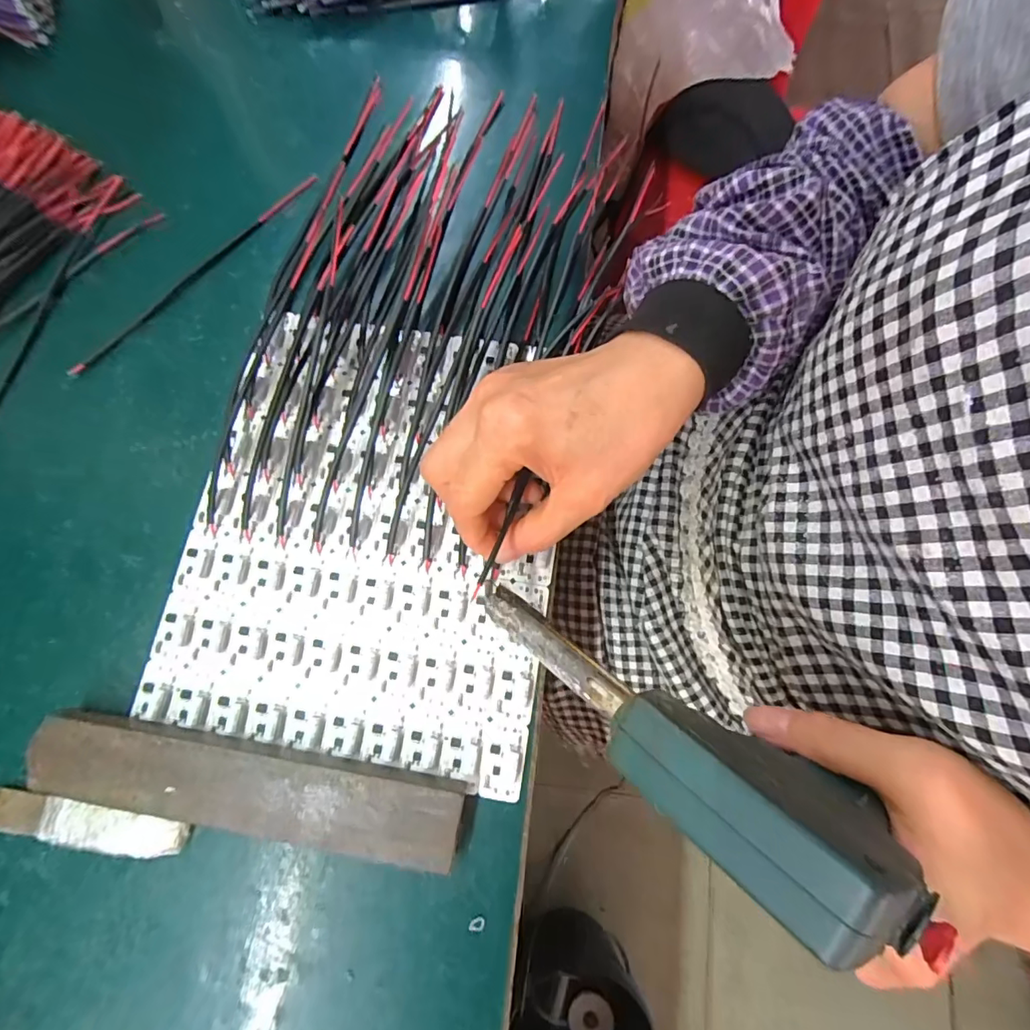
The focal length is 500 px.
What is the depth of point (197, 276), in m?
0.316
